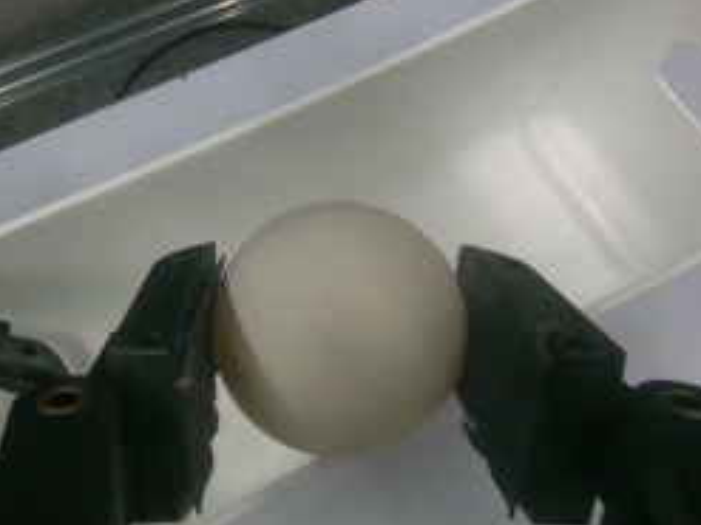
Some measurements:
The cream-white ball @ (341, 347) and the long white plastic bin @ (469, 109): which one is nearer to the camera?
the cream-white ball
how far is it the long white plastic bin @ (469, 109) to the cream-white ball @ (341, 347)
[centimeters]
19.1 cm
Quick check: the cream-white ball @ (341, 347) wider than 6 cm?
nope
